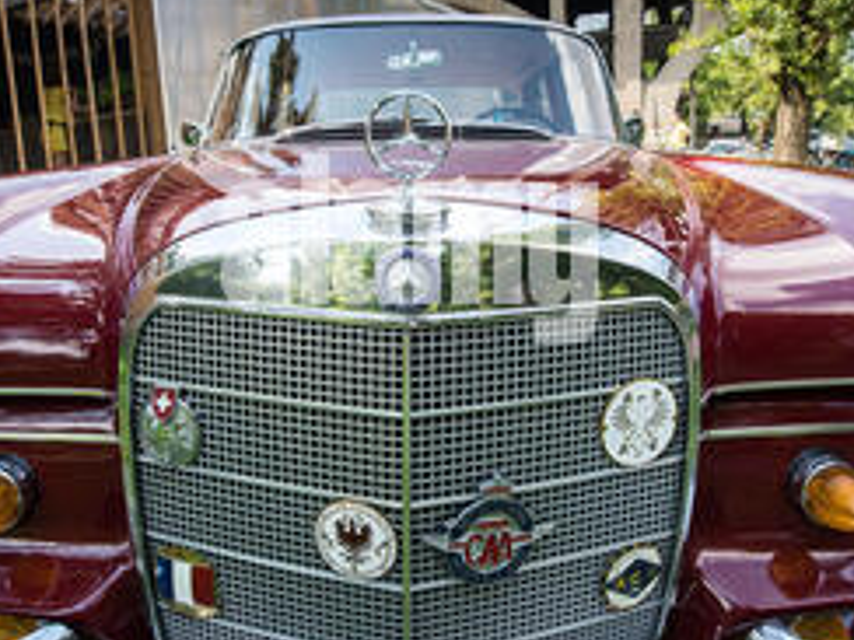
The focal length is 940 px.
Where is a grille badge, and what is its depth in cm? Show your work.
Pixel: (488, 536)
Endpoints: (449, 564), (526, 508)
Size in pixels = √((526 - 449)² + (564 - 508)²) = 95 px
Real size ≈ 10.7 cm
Depth = focal length × real size / size in pixels = 940 × 10.7 / 95 = 105.9 cm
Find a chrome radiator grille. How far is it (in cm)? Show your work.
Pixel: (418, 477)
Endpoints: (138, 505), (677, 533)
Size in pixels = √((677 - 138)² + (533 - 505)²) = 540 px
Real size ≈ 62.0 cm
Depth = focal length × real size / size in pixels = 940 × 62.0 / 540 = 107.9 cm
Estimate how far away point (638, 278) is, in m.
1.05
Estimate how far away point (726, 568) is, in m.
1.12
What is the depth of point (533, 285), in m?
1.03
